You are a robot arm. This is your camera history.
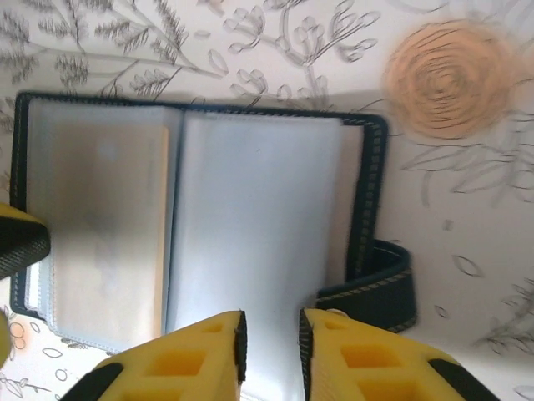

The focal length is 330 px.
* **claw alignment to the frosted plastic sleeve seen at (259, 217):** 4 millimeters to the left; 21 millimeters up
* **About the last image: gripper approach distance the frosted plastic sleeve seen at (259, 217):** 26 millimeters
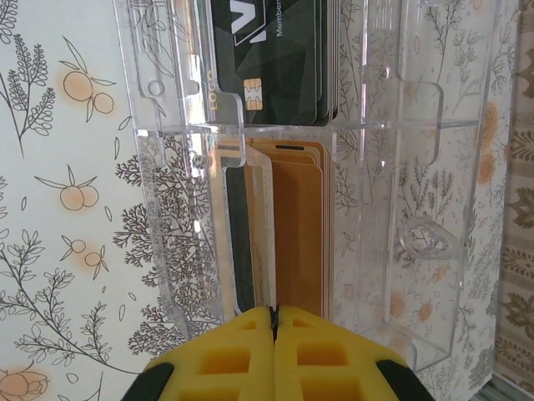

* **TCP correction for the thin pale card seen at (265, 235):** 2 millimeters to the left; 5 millimeters up
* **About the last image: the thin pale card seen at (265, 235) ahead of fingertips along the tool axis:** 41 millimeters
